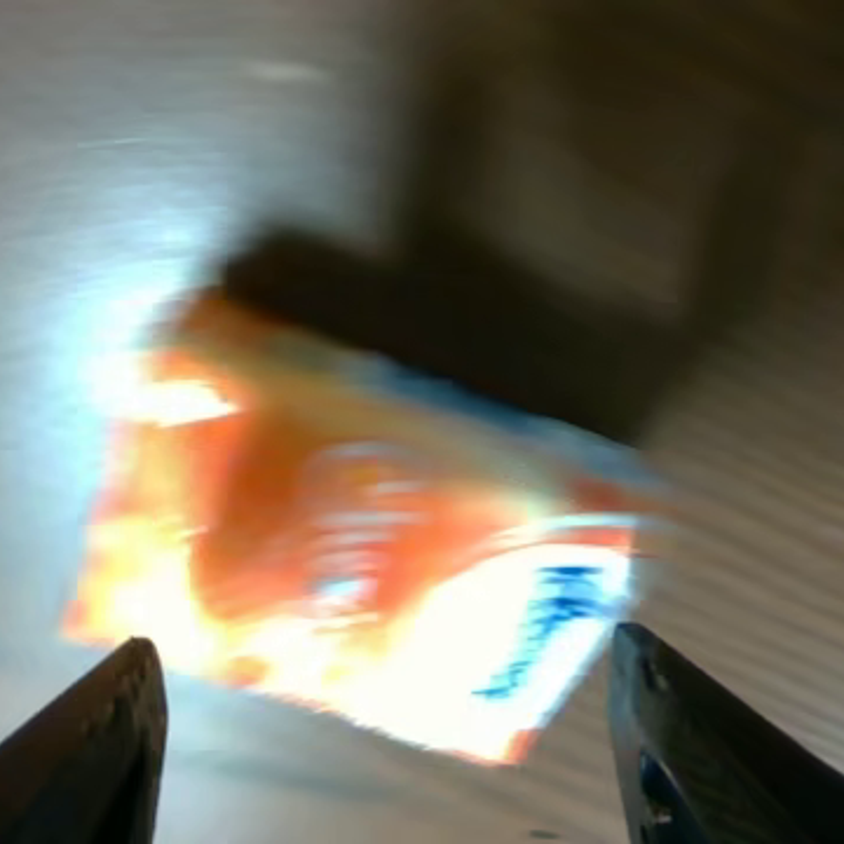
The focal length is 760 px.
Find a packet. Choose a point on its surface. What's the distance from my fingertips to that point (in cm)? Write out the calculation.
Where the fingertips would meet: pixel (368, 698), depth ≈ 9.5 cm
Packet: pixel (359, 538), depth ≈ 10.1 cm
Ahead = object depth − fingertip depth = 10.1 − 9.5 = 0.6 cm
Right of the fingertips ≈ -0.1 cm
Down from the fingertips ≈ -1.9 cm
Distance = √(ahead² + right² + down²) = √(0.6² + (-0.1)² + (-1.9)²) = 2.0 cm
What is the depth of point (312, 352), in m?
0.11
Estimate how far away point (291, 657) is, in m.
0.11
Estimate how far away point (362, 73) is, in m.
0.10
